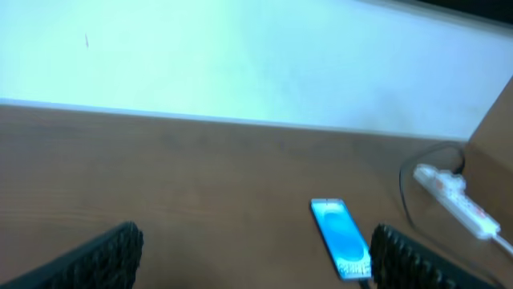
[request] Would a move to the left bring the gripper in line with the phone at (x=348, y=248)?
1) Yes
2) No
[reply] 2) No
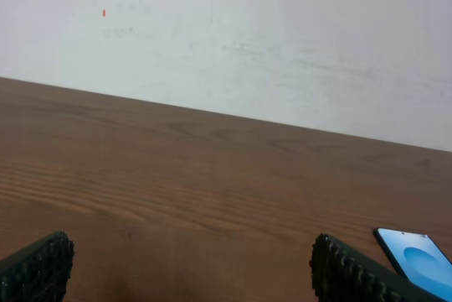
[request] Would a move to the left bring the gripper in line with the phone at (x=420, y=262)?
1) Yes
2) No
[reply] 2) No
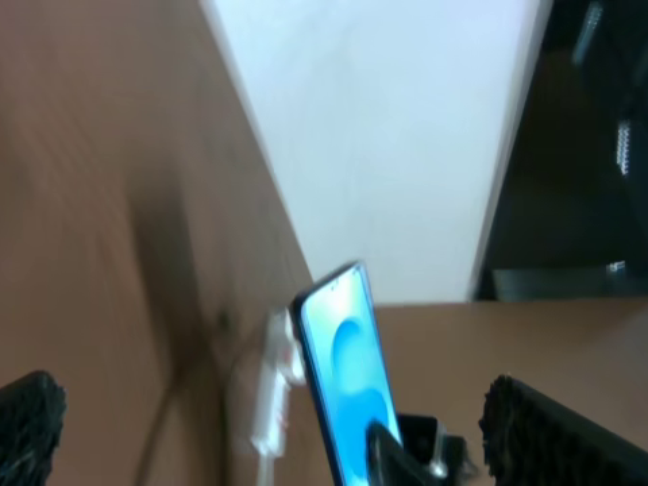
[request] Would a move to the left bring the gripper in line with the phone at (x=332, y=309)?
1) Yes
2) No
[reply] 2) No
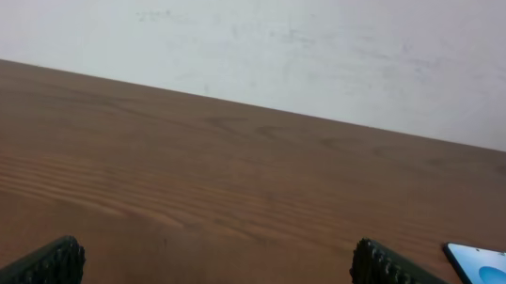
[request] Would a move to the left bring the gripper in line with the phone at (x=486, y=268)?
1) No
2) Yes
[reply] 1) No
